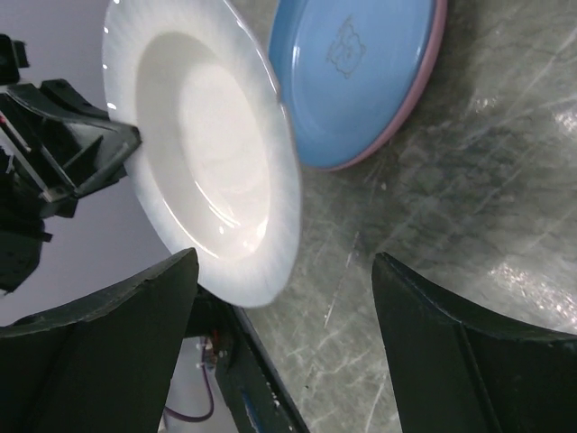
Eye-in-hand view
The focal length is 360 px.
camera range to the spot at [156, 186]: 0.280 m
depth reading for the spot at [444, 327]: 0.075 m
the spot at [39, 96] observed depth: 0.292 m
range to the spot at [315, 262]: 0.352 m
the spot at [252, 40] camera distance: 0.148 m
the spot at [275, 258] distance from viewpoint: 0.186 m
